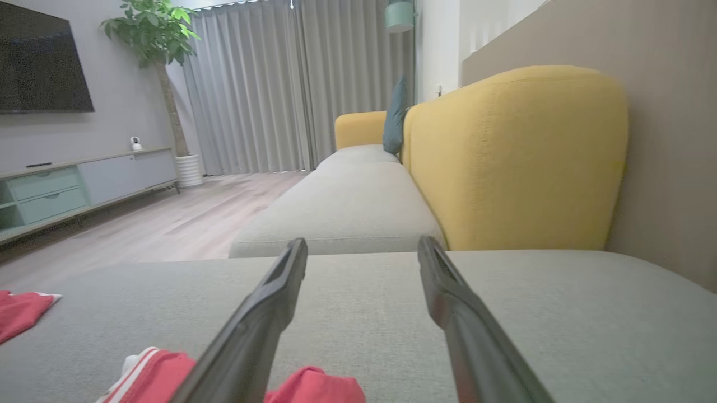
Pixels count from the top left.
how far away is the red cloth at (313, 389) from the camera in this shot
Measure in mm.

around 184 mm

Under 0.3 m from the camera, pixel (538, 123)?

no

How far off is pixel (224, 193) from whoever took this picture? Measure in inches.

around 113.2 in

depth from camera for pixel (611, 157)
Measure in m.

around 0.507 m

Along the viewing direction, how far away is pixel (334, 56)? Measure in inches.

around 136.6 in

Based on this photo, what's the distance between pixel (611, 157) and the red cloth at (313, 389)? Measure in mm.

around 650 mm

